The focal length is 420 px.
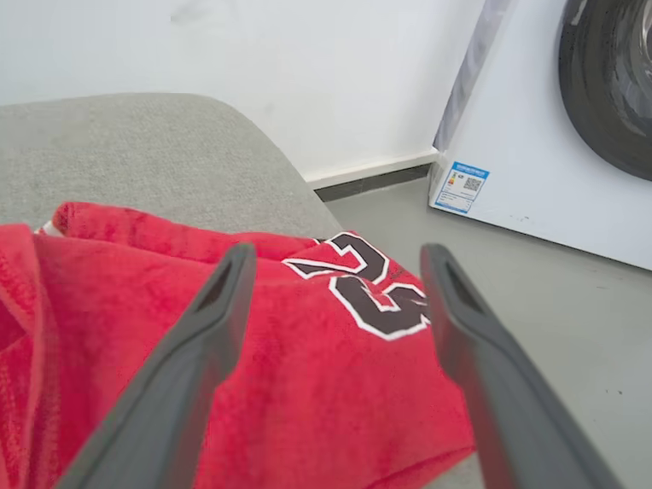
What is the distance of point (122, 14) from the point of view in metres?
0.46

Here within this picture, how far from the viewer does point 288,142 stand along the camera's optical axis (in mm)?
684

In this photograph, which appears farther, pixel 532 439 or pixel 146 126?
pixel 146 126

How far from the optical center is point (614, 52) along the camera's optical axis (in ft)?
1.80

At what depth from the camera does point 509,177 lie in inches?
30.36

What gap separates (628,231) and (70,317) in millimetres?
928

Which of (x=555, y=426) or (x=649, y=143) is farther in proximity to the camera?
(x=649, y=143)

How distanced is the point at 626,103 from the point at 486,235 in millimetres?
361

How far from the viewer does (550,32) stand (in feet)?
1.96

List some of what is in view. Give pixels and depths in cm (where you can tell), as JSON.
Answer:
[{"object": "garment", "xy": [334, 390]}, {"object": "white washing machine", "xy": [641, 99], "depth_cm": 59.3}]

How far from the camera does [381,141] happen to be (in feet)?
2.56

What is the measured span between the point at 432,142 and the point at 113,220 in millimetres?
763

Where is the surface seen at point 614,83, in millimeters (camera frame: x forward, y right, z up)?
(577, 416, 232)

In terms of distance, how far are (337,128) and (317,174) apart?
0.09 metres

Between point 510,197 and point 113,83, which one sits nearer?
point 113,83

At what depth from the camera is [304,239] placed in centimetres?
25.5

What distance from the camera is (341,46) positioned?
2.015 ft

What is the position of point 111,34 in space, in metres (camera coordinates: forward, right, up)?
(0.469, -0.246, 0.241)
